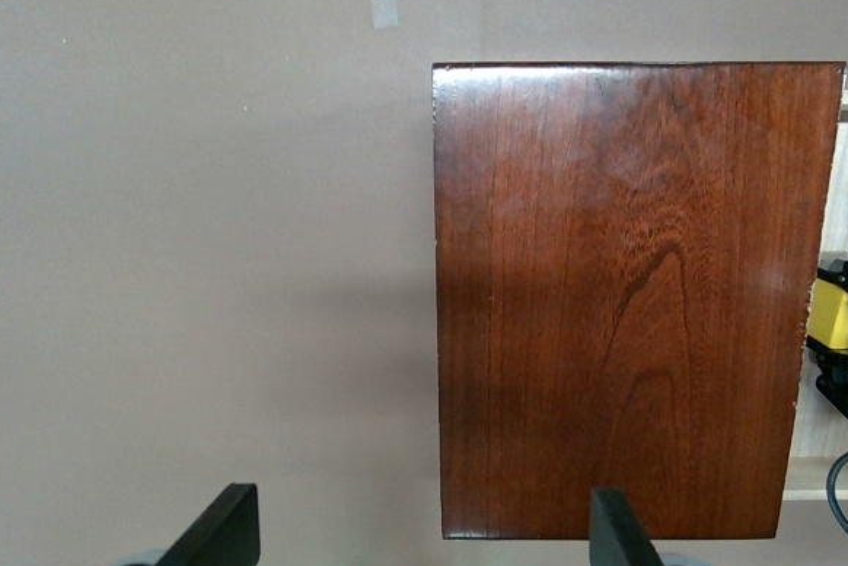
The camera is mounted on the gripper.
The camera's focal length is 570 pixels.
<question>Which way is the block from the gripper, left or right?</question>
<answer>Right</answer>
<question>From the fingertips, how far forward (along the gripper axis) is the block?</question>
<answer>0.256m</answer>
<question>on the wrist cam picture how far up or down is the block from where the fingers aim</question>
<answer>0.019m up</answer>
